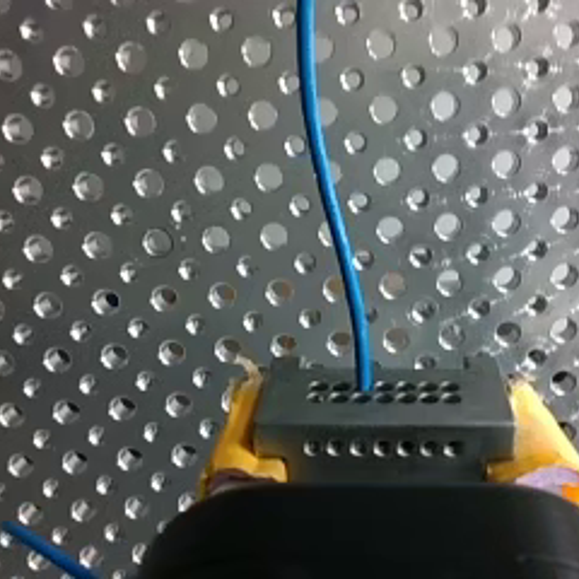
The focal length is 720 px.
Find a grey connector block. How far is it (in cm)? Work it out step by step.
Location: (420, 430)
Edge pixels: (256, 419), (512, 419)
Span in the image = 512 - 256 = 256 px
Physical span ~ 4.0 cm
Distance from the camera = focal length * physical span / span in the image = 720 * 4.0 / 256 = 11.2 cm
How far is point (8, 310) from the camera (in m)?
0.253
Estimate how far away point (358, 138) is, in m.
0.245
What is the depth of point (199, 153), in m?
0.241
